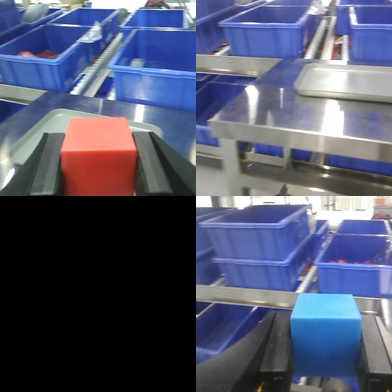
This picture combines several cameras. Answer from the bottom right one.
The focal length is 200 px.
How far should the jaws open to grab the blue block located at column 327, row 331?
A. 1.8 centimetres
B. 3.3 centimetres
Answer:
B.
